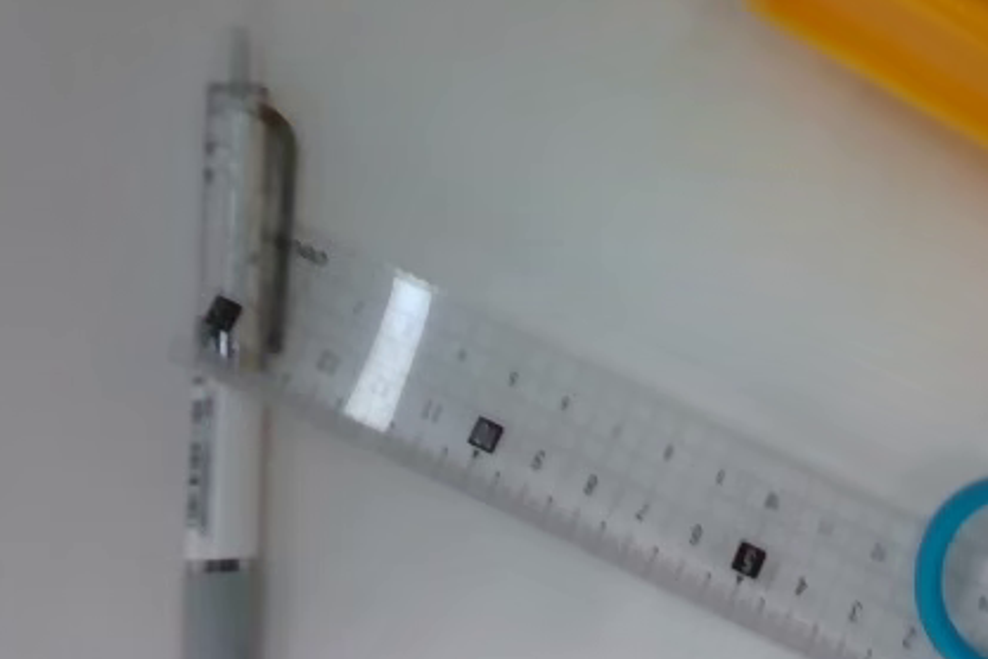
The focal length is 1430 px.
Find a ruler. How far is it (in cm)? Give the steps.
Location: (470, 399)
Edge pixels: (288, 313), (913, 610)
Size in pixels = √((913 - 288)² + (610 - 313)²) = 692 px
Real size ≈ 11.8 cm
Distance = focal length × real size / size in pixels = 1430 × 11.8 / 692 = 24.4 cm
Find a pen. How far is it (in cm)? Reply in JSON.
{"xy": [247, 138], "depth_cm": 25.6}
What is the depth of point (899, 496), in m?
0.246
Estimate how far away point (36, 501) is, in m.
0.247
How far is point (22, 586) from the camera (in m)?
0.244
